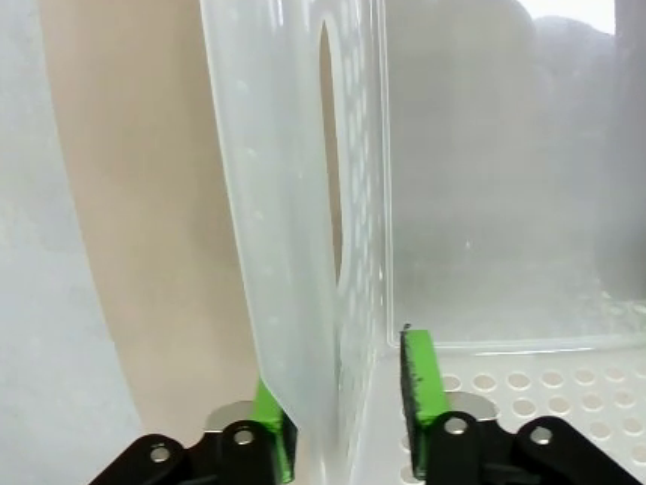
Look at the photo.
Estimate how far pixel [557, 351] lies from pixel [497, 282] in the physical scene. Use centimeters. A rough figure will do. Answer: approx. 4 cm
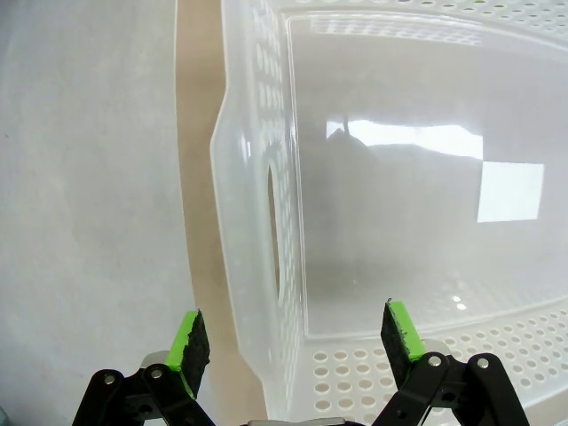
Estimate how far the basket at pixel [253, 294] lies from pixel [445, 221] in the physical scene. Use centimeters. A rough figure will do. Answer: approx. 12 cm
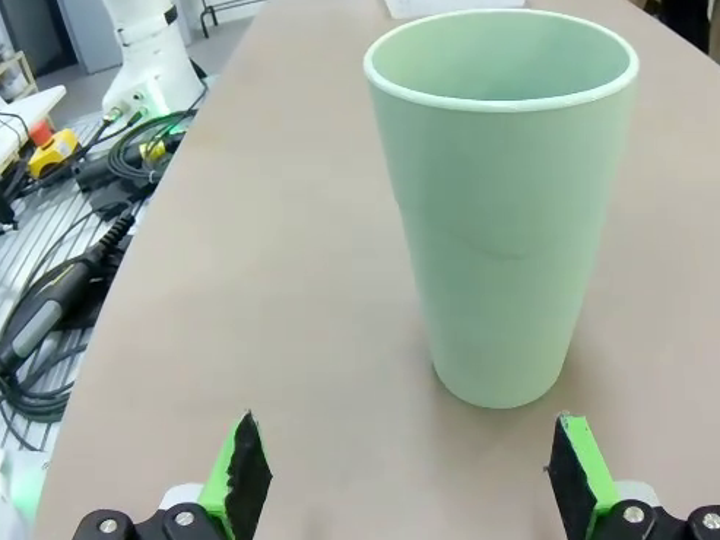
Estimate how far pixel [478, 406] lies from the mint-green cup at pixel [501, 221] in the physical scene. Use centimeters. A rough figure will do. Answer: approx. 12 cm
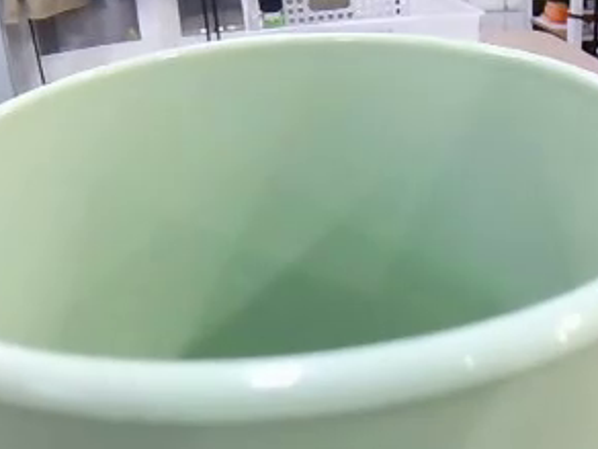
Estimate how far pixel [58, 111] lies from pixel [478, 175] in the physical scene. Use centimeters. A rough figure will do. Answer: approx. 6 cm
